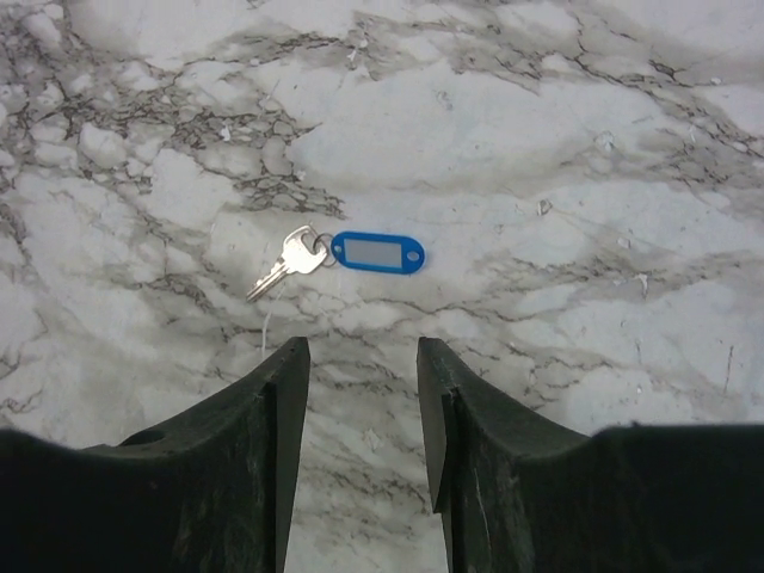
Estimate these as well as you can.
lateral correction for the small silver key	Left
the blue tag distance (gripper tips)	0.101 m
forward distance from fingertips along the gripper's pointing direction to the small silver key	0.095 m
